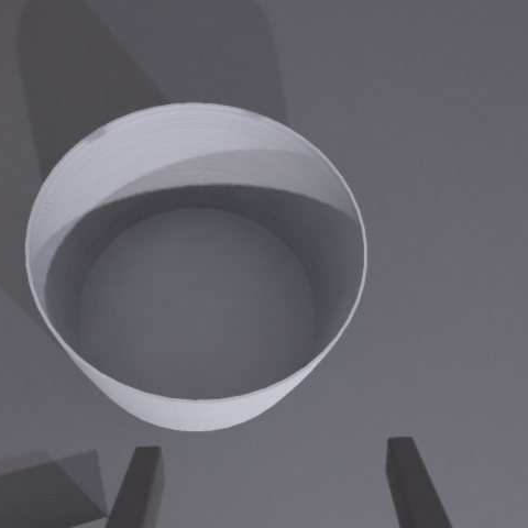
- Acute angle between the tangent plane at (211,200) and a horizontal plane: 85 degrees
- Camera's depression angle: 64 degrees
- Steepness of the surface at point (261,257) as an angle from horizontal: 0 degrees
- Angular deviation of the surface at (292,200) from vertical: 4 degrees
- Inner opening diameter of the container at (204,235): 12.4 cm
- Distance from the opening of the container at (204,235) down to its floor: 7.7 cm
